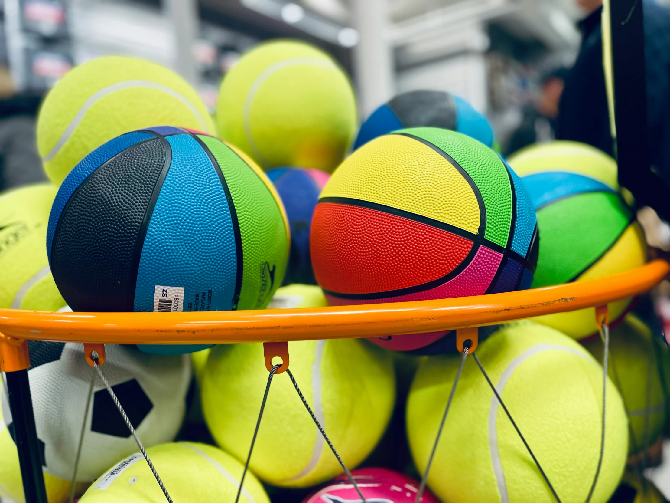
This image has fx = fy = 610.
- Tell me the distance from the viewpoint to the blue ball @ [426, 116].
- ~90.1 centimeters
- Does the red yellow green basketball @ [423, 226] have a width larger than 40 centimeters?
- no
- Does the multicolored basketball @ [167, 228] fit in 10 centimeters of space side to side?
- no
